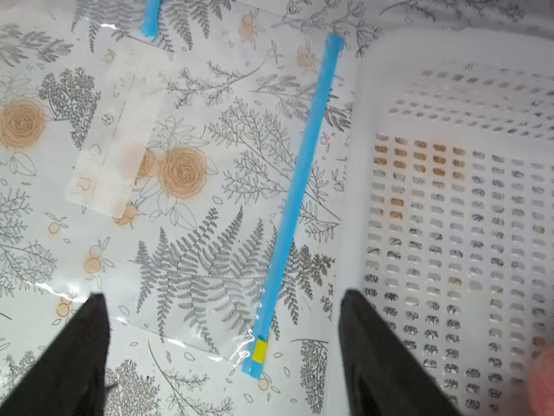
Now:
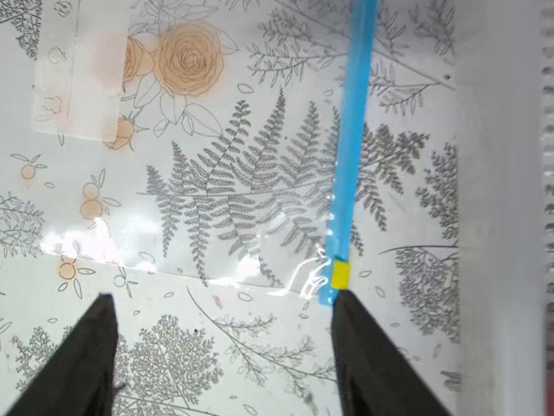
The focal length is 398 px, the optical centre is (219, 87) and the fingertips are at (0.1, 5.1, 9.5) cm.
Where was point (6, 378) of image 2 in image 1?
out of view
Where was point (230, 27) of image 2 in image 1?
[215, 156]
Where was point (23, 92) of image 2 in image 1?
[66, 170]
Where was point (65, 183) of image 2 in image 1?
[78, 242]
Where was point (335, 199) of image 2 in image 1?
[265, 293]
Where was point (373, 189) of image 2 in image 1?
[292, 291]
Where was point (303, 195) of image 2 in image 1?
[244, 285]
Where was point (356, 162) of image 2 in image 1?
[283, 268]
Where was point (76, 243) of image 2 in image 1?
[75, 289]
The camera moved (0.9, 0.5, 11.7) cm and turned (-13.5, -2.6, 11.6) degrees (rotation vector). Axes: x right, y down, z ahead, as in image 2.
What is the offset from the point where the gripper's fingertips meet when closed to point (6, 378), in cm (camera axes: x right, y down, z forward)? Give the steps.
Match in image 1: out of view, so can't triangulate
Depth by eye ≈ 23.4 cm
Right of the camera ≈ -12.6 cm
Down from the camera ≈ 16.0 cm
From the fingertips = (right, down, depth) − fingertips = (-12.6, 16.0, 23.4) − (0.1, 5.1, 9.5) = (-12.7, 10.9, 13.9) cm
Would closing now pinch that exact spot? no
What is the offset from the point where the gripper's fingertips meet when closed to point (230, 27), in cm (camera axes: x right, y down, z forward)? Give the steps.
Match in image 1: (215, 156)
Lens distortion: small, but non-square pixels can throw off triangulation
Depth by eye ≈ 22.6 cm
Right of the camera ≈ 0.6 cm
Down from the camera ≈ -3.2 cm
From the fingertips = (right, down, depth) − fingertips = (0.6, -3.2, 22.6) − (0.1, 5.1, 9.5) = (0.5, -8.3, 13.1) cm
Would closing now pinch that exact spot? no
